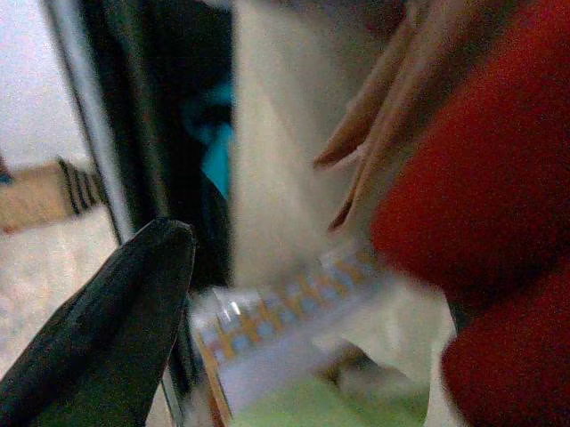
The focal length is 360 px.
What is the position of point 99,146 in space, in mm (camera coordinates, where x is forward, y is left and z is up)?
(276, 139, 48)

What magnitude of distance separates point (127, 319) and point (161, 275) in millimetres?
14

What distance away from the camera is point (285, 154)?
46.9 cm

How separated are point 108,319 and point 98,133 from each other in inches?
9.63

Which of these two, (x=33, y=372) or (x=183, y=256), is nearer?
(x=33, y=372)

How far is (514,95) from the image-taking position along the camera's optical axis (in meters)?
0.062

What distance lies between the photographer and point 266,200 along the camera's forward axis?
512 mm

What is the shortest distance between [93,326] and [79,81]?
235 mm

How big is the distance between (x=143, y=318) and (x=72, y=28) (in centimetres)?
22.4

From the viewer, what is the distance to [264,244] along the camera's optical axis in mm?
571

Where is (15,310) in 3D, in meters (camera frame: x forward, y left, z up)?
(0.874, 0.639, -0.243)

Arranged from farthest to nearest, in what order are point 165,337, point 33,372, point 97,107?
point 97,107 → point 165,337 → point 33,372

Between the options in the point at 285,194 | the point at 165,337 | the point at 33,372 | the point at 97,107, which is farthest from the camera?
the point at 285,194

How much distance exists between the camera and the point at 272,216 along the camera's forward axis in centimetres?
53.7

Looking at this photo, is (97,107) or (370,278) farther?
(370,278)

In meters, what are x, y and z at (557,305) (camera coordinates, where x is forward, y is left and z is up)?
(0.062, -0.047, -0.016)

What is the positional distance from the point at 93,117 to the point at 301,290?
0.424m

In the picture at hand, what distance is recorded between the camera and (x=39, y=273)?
0.954 metres

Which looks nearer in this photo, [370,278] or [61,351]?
[61,351]

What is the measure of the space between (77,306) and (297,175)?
1.465 feet

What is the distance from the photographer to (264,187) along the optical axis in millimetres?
495

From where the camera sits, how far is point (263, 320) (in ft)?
1.824

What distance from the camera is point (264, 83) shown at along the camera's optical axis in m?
0.395
